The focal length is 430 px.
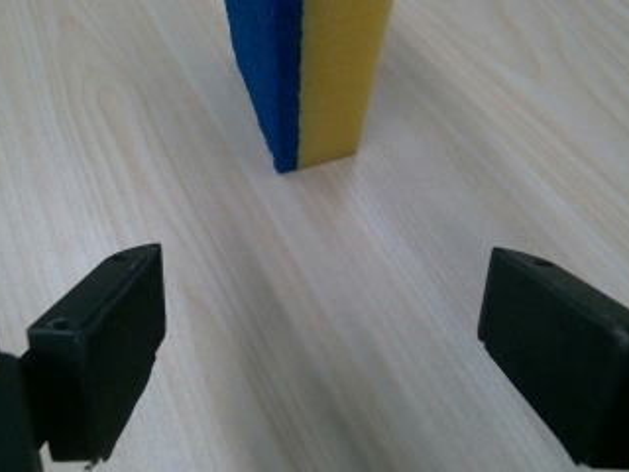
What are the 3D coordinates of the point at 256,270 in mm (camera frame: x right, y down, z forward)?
(-22, 13, 156)

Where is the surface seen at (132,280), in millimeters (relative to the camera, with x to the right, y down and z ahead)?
(-34, 8, 77)

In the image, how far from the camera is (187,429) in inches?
5.35

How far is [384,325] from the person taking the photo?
15.1 centimetres

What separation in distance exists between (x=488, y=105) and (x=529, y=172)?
0.034 metres

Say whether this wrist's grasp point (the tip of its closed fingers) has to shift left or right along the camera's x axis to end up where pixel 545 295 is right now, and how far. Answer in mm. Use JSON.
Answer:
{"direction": "right", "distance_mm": 42}

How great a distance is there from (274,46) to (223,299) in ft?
0.282

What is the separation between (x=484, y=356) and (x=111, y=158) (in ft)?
0.528

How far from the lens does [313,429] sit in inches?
5.42

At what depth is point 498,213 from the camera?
0.168 metres

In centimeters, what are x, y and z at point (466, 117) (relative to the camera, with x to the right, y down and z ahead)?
(6.3, -5.0, 18.3)

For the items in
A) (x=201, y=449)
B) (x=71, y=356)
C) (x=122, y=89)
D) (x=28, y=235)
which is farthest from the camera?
(x=122, y=89)

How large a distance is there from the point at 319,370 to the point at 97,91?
153mm

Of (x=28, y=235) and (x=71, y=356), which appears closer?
(x=71, y=356)

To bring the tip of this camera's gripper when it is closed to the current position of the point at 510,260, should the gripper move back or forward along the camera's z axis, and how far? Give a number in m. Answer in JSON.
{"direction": "back", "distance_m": 0.022}

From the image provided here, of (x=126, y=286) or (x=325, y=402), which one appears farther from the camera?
(x=325, y=402)

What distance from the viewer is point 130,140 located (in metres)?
0.174

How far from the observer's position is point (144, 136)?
17.5cm

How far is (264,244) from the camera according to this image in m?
0.160

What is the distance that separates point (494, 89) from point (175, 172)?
0.139 metres

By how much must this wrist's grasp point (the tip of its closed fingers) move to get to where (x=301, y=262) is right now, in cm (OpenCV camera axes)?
(-0.5, 0.3, 4.5)

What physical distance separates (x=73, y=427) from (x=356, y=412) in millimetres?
96

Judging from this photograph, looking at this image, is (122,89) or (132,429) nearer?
(132,429)

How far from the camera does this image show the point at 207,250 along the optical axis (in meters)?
0.158

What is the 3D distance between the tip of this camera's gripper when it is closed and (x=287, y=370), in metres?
0.051

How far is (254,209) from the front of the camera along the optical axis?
6.48 inches

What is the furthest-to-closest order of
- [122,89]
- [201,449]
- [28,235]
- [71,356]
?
[122,89] → [28,235] → [201,449] → [71,356]
